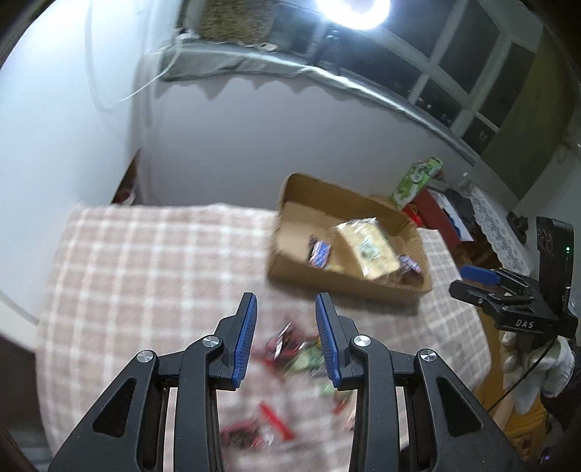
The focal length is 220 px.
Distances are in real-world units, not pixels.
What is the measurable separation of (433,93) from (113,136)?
6.616 ft

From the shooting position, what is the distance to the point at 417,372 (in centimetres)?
6.0

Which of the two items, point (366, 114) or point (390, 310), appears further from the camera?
point (366, 114)

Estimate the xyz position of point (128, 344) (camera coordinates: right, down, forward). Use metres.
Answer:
(-0.174, 0.113, 0.182)

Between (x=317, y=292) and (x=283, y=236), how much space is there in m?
0.098

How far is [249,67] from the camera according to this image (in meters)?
0.465

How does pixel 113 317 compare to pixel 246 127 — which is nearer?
pixel 113 317

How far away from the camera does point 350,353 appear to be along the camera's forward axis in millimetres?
75

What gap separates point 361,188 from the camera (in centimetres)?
93.8

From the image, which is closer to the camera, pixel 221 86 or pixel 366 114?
pixel 221 86

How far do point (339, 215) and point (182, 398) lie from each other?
1.258ft

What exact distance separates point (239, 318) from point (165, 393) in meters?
0.047

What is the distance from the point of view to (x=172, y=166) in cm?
66.8

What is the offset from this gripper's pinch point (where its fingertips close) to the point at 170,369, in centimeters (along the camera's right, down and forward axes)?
(-4.2, 1.2, -6.6)

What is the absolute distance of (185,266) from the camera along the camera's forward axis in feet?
0.865

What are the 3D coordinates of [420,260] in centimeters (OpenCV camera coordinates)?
(23.0, 3.2, 33.3)

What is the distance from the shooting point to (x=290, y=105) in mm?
590

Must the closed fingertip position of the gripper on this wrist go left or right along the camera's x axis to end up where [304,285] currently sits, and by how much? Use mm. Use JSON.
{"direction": "right", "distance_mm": 24}

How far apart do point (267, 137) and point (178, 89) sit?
328 millimetres

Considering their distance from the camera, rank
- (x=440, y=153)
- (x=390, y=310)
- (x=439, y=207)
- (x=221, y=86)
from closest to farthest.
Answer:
(x=390, y=310), (x=221, y=86), (x=439, y=207), (x=440, y=153)

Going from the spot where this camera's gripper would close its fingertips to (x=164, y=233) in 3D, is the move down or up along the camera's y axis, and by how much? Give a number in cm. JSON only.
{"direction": "up", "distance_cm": 4.6}

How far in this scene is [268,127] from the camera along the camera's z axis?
63.9 centimetres

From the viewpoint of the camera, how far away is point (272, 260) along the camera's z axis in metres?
0.256

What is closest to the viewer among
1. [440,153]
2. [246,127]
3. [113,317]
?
[113,317]

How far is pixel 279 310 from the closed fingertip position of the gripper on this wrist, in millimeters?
147

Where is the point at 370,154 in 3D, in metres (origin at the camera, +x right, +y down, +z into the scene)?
(0.333, -0.341, 0.790)

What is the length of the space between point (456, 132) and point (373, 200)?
2.064 meters
